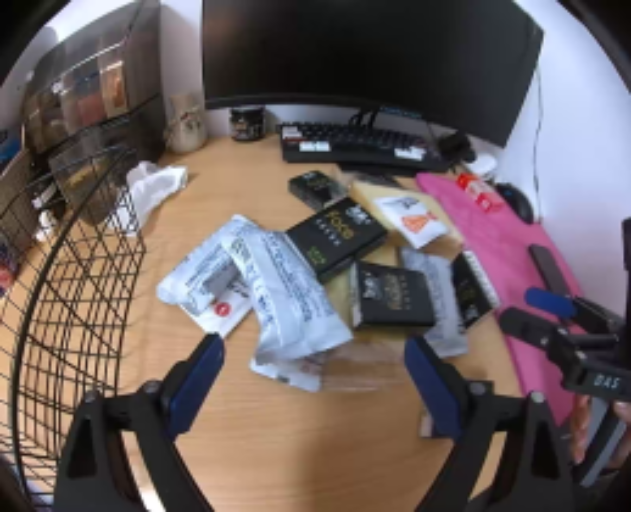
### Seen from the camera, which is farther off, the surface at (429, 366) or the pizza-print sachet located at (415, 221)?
pizza-print sachet located at (415, 221)

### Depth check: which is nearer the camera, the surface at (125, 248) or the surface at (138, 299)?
surface at (138, 299)

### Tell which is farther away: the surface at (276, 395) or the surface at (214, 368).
surface at (276, 395)

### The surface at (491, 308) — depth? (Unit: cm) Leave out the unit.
15.5

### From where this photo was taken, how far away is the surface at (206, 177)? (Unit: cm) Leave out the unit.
30.8

